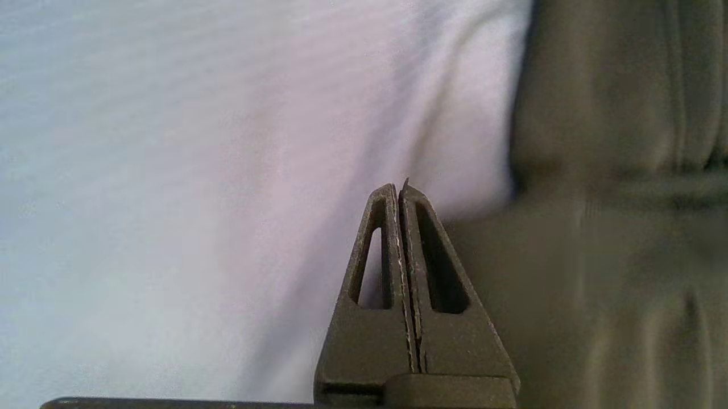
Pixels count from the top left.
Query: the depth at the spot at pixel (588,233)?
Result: That's 19.0 centimeters.
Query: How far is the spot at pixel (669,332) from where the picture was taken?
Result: The camera is 19.5 centimeters from the spot at pixel (669,332).
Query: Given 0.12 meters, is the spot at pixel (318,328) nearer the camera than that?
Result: No.
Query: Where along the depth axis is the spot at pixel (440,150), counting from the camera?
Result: Maybe 18.5 centimeters.
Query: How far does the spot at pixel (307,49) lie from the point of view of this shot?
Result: Approximately 16.9 centimeters.
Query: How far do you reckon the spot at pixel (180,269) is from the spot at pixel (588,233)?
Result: They're about 19.7 centimeters apart.
